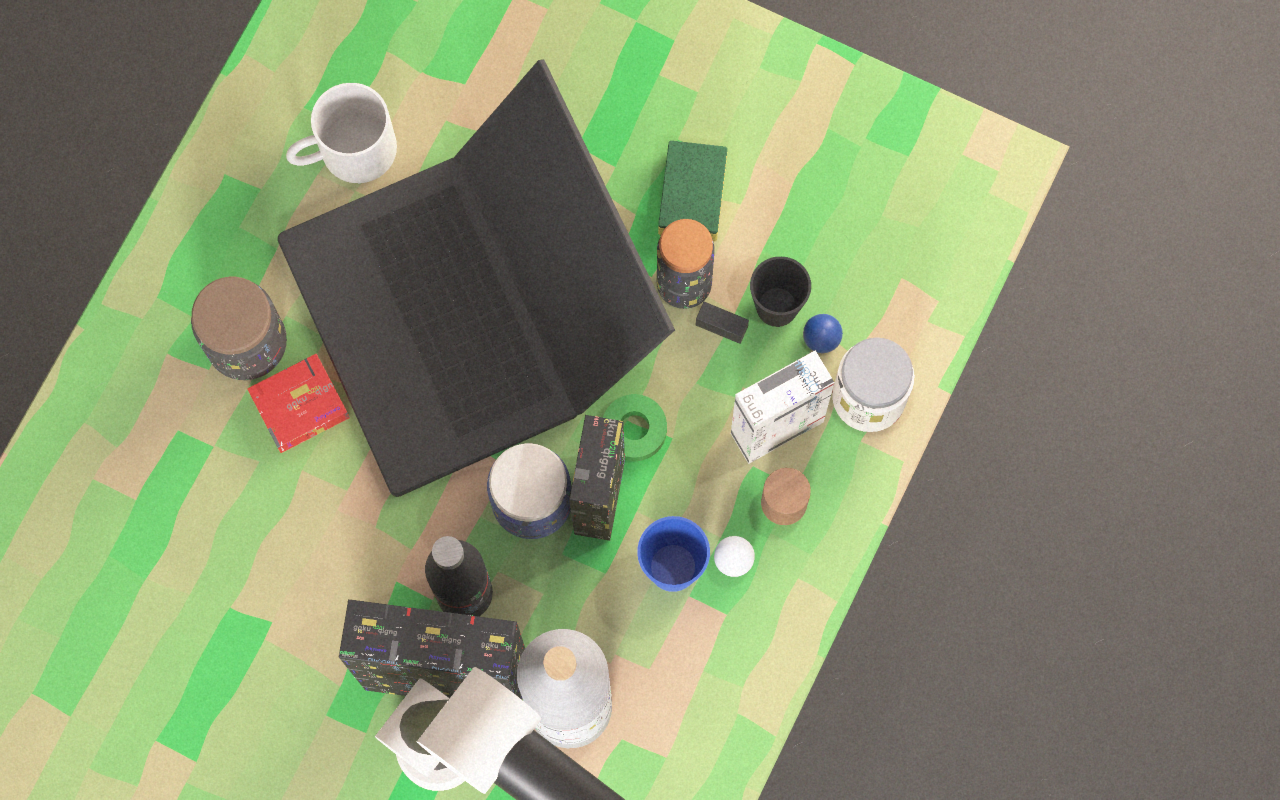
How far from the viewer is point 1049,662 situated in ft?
11.212

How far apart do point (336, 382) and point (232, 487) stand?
15.9 centimetres

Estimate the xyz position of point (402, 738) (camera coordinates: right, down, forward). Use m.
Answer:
(-0.227, 0.324, 2.409)

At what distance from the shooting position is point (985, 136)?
279.8 centimetres

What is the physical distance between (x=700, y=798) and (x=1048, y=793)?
90.4 cm

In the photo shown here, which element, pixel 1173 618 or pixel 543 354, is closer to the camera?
pixel 543 354

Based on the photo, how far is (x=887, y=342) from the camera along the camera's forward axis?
2.626 meters

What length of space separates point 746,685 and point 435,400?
452 millimetres

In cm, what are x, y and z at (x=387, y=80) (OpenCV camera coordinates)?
(-28.2, -35.7, 281.8)

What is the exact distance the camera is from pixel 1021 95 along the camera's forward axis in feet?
11.882

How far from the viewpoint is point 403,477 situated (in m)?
2.692

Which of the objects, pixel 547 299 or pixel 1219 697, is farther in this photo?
pixel 1219 697

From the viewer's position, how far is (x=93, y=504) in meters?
2.699

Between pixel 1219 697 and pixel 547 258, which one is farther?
pixel 1219 697

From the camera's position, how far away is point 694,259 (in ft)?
8.582

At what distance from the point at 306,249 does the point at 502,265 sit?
0.707 ft

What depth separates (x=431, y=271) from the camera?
2.748 metres
